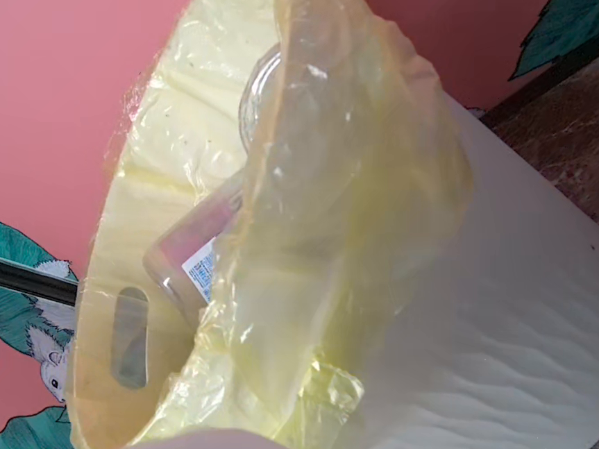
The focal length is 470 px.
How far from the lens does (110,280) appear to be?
353 millimetres

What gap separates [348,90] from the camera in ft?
0.554

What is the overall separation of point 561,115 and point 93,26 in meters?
0.402

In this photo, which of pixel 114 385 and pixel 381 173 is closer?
pixel 381 173

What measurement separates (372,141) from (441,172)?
2.8 centimetres

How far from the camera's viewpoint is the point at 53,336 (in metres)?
0.736

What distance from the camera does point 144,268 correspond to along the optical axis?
37.3cm

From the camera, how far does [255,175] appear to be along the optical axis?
0.153 meters

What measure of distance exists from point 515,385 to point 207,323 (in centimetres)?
18.1

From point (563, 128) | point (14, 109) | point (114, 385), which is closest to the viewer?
point (114, 385)

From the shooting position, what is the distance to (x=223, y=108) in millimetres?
367

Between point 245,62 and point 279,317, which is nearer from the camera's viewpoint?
point 279,317

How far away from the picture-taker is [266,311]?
0.156 metres

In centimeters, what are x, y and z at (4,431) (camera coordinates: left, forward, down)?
(45.7, 61.6, 29.7)

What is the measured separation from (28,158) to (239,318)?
1.719 feet

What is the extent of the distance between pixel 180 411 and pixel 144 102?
258 millimetres

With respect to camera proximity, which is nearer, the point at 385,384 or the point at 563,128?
the point at 385,384

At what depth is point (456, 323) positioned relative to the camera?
0.219 metres

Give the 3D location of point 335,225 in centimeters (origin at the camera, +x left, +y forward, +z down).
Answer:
(-1.1, 16.8, 0.1)

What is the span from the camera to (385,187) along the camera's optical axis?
17.9 cm

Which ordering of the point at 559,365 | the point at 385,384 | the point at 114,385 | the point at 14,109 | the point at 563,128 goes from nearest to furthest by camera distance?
the point at 385,384 → the point at 559,365 → the point at 114,385 → the point at 563,128 → the point at 14,109

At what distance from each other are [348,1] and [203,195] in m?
0.240

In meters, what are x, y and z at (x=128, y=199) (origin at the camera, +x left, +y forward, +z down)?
(0.140, 0.368, -0.019)
